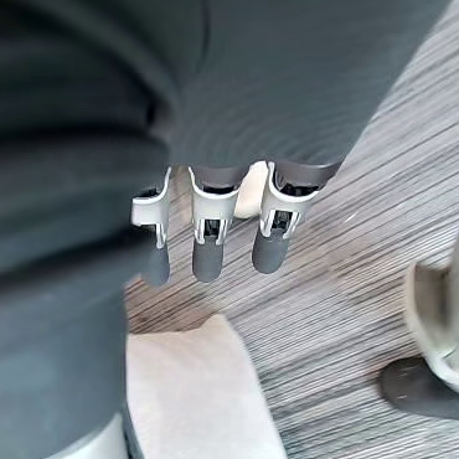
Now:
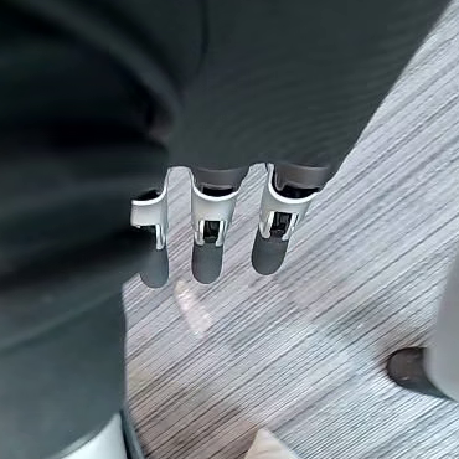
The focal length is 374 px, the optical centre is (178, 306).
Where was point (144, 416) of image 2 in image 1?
hidden
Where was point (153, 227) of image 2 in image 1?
on the gripper
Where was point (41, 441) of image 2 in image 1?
on the gripper
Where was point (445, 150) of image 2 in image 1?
out of view
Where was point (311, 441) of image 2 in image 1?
[248, 335]
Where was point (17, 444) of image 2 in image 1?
on the gripper
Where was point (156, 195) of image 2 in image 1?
on the gripper
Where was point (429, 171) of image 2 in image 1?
[454, 66]
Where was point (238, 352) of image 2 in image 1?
hidden
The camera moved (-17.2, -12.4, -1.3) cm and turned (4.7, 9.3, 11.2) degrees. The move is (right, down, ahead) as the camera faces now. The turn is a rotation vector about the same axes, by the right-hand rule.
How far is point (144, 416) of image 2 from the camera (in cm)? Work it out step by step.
In image 1: hidden, so can't triangulate
Depth ≈ 65.2 cm
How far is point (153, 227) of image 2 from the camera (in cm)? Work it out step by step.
In image 1: it moves with the camera, so can't triangulate
Depth ≈ 13.4 cm
